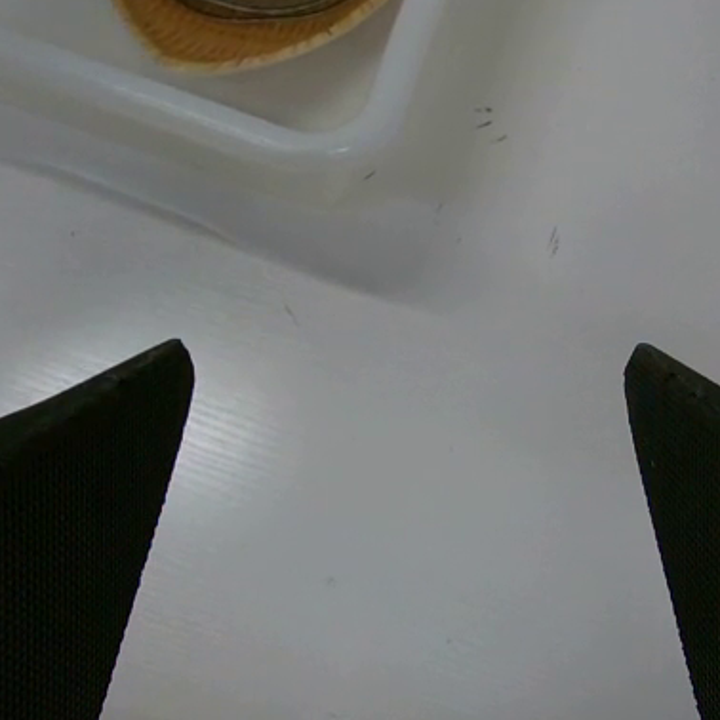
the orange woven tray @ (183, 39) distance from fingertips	35.6 cm
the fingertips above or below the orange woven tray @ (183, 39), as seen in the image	below
